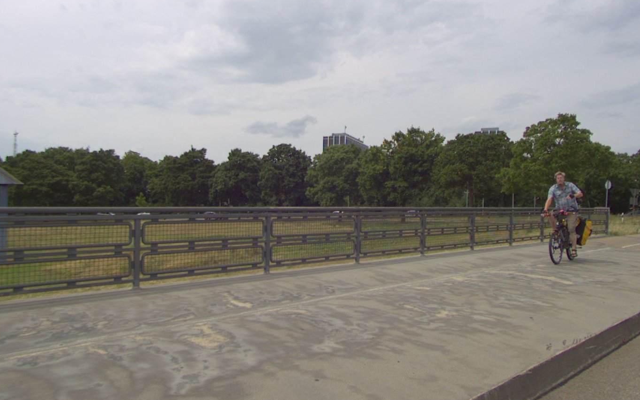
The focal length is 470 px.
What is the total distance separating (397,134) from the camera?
6637cm

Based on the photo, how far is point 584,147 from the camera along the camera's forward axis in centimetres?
4606

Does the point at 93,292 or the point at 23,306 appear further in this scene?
the point at 93,292

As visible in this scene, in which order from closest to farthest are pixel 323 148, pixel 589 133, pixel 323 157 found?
pixel 589 133, pixel 323 157, pixel 323 148

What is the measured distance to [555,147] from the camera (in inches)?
1793

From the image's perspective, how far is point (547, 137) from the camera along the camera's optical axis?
45.4 meters

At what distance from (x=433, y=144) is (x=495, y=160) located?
8.14m

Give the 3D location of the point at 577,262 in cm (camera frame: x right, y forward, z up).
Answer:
(545, 1017, -127)

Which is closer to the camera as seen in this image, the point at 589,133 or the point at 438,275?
the point at 438,275

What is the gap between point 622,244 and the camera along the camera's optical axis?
1499cm

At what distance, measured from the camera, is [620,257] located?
11.2m

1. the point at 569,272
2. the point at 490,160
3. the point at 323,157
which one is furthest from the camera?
the point at 323,157

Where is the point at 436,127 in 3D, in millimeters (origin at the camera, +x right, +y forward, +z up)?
(16366, 66769, 9809)

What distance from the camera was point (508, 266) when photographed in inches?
366

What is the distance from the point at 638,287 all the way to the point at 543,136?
42.3 metres

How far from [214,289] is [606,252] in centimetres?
2416

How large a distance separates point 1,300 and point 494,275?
4057cm

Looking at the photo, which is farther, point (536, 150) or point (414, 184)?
point (414, 184)

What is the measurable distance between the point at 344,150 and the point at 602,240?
5880 centimetres

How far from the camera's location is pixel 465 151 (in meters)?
55.7

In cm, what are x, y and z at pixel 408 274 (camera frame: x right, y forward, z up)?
(150, 801, -122)

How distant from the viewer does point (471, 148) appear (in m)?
55.8

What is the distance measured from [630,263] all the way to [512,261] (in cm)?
261
